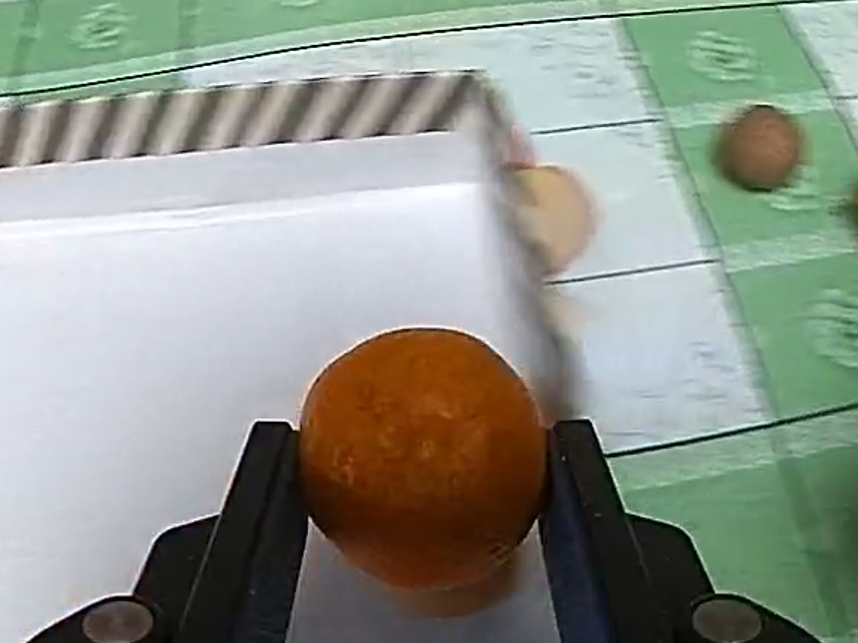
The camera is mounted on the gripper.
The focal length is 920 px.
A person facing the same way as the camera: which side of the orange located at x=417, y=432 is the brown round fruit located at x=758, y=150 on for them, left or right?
right
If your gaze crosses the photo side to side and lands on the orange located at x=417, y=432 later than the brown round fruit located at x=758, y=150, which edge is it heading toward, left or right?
left
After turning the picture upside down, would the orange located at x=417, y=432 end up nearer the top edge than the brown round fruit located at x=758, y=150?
yes
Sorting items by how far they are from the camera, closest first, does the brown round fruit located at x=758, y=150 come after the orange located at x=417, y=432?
yes
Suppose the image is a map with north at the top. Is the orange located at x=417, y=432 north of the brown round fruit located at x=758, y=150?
no
